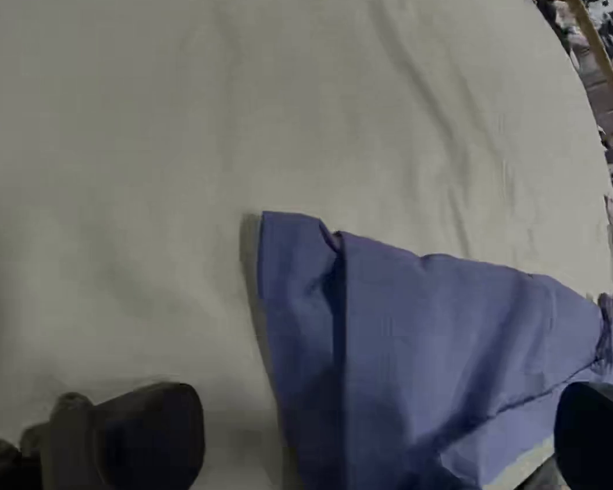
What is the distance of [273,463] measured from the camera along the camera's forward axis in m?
0.10

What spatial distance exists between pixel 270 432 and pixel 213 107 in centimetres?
11.8

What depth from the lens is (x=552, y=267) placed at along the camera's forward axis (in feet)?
0.91

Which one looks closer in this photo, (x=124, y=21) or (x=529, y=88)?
(x=124, y=21)

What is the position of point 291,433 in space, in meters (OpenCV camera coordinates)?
(-0.008, 0.067, 0.108)

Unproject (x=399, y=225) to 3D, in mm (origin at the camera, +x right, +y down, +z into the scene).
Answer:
(46, -9, 160)

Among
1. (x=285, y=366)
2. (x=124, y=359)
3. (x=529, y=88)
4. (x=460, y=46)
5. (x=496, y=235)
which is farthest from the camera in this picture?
(x=529, y=88)

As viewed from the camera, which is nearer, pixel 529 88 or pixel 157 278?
pixel 157 278

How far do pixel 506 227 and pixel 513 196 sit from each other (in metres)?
0.04

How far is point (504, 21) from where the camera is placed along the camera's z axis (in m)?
0.38

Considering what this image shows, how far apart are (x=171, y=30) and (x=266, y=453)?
0.529 feet

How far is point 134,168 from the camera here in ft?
0.33

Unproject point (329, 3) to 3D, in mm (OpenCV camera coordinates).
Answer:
(7, -141, 161)

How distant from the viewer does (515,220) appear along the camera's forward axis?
0.24 metres

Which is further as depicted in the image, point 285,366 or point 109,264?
point 285,366

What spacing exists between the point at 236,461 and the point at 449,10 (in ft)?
1.26

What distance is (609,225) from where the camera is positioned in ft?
1.88

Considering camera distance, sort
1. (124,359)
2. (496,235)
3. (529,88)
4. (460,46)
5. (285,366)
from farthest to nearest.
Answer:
(529,88) → (460,46) → (496,235) → (285,366) → (124,359)

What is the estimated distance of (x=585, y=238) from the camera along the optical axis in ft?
1.28

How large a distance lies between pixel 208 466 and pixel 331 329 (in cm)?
6.5

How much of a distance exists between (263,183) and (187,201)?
1.17 inches

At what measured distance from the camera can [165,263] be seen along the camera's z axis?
0.10 meters

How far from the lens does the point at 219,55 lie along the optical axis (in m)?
0.12
